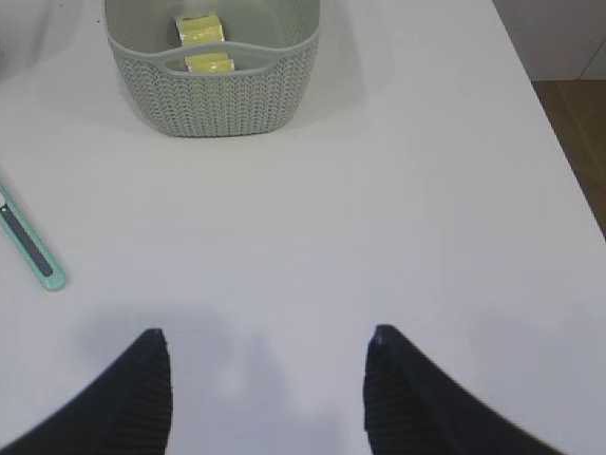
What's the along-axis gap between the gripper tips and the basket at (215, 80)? 26 cm
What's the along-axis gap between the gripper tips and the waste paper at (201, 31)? 40 cm
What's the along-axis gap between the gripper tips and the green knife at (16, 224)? 24 cm
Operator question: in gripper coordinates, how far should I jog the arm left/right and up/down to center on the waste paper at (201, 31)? left: 5 cm / up: 5 cm
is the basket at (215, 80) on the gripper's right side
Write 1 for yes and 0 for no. 0
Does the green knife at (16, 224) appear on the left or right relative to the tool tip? left
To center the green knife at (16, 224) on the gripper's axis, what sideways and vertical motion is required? left: 17 cm / down: 7 cm
